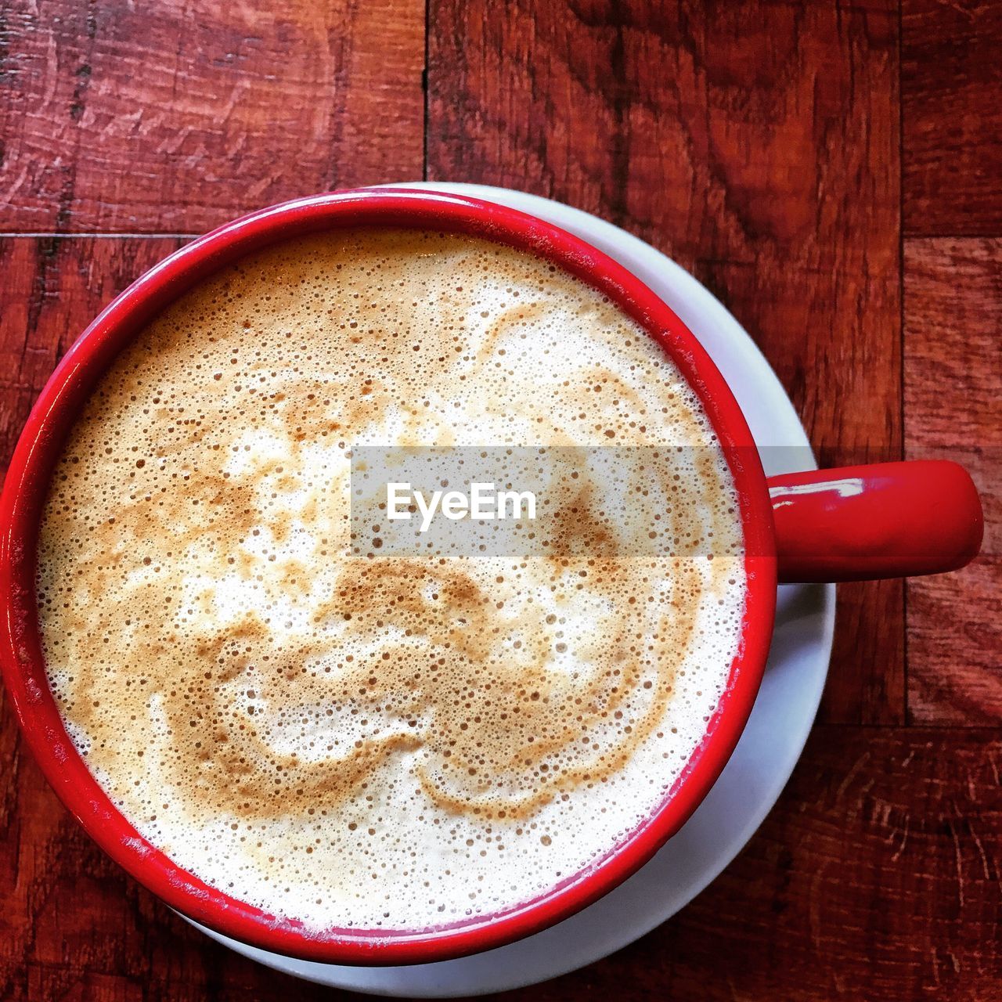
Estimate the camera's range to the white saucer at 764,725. 25.5 centimetres
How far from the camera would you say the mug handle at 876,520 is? 21.9 centimetres
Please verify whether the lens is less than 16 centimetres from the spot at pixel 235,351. no
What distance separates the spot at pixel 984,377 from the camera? 28.3 centimetres
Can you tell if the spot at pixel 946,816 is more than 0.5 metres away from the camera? no
